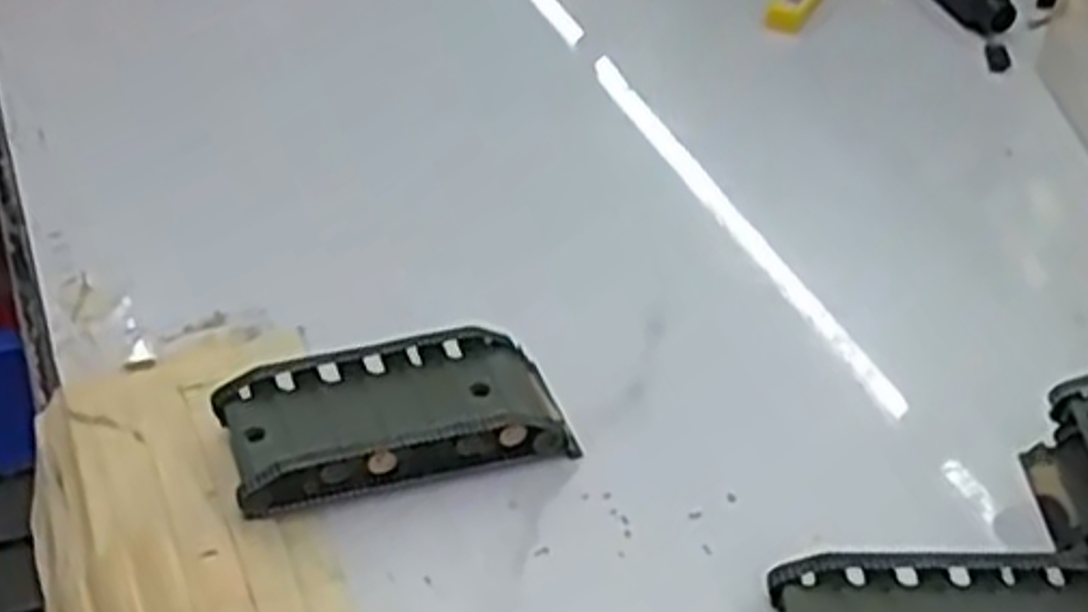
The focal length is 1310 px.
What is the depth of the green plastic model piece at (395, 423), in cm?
37.6
